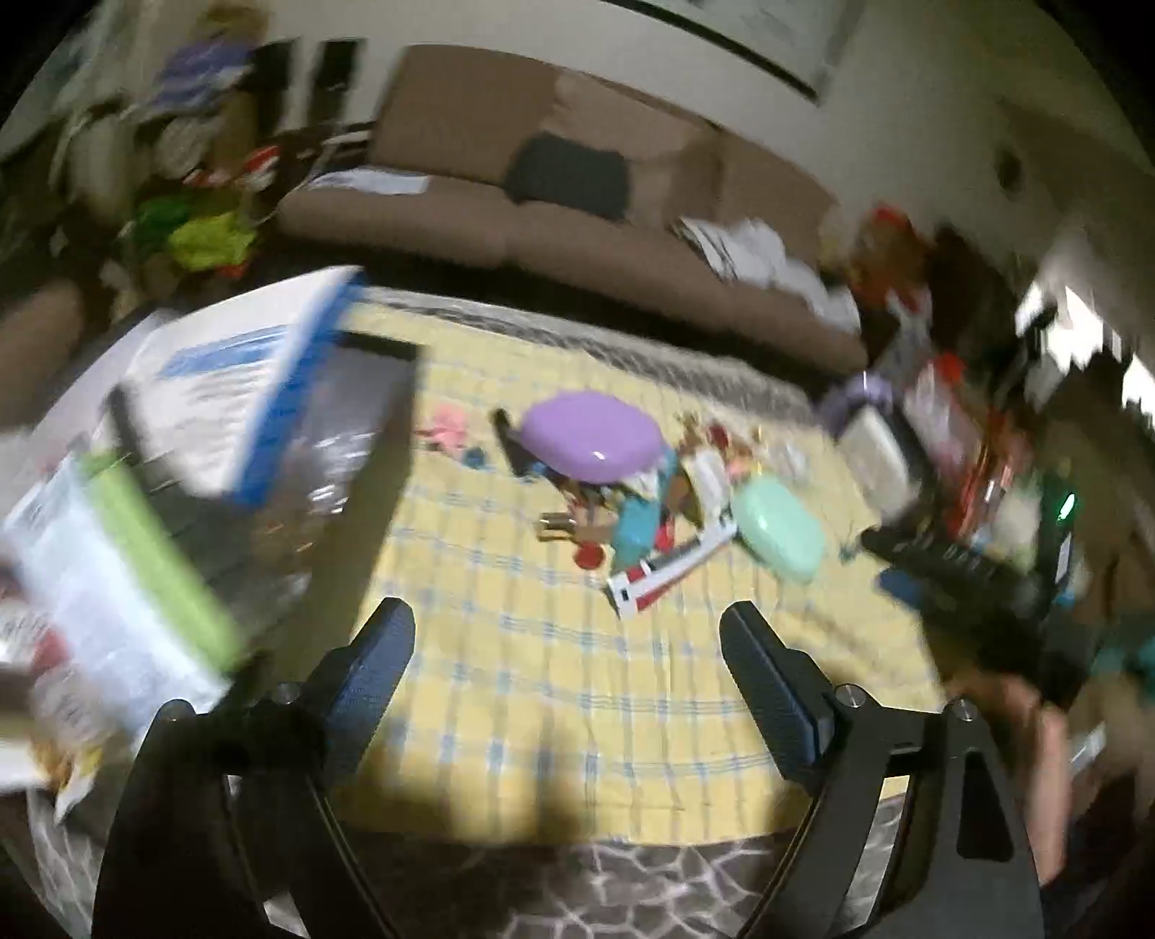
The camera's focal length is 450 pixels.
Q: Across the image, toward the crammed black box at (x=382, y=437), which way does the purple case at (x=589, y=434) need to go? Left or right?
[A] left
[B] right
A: A
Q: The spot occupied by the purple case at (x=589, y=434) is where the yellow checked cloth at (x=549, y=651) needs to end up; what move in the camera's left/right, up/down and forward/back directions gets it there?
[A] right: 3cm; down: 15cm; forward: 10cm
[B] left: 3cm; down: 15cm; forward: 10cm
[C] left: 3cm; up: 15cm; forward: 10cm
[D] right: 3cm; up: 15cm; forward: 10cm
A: D
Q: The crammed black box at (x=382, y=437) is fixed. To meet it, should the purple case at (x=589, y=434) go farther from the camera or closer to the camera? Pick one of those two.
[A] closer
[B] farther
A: A
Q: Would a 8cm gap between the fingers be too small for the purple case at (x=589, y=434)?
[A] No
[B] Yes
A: B
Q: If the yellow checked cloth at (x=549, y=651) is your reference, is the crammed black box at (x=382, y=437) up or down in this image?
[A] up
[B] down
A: A
